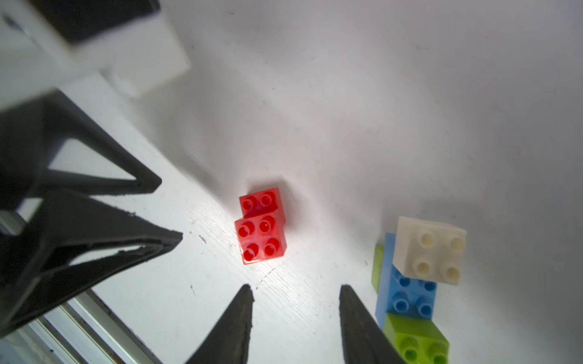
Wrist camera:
Q1. State the up/down offset of the cream-white brick near (428,248) from the gripper's pointing line in the gripper frame. [mm]
A1. 2 millimeters up

Q2. Please tell me the depth of the cream-white brick near (428,248) as seen from the camera.
A) 22 millimeters
B) 39 millimeters
C) 119 millimeters
D) 68 millimeters
A2. C)

Q3. Does the end effector need a leftward or rightward shift to align with the cream-white brick near (428,248)?
A) left
B) right
A3. B)

